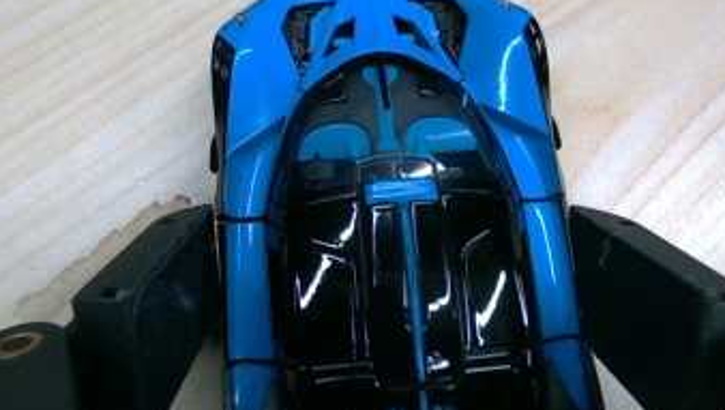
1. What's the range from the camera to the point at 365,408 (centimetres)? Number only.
7
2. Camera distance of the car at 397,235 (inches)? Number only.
3
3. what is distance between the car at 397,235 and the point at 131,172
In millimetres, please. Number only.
74
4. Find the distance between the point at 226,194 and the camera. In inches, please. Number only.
3
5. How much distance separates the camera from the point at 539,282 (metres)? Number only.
0.08
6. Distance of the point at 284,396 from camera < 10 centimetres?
yep
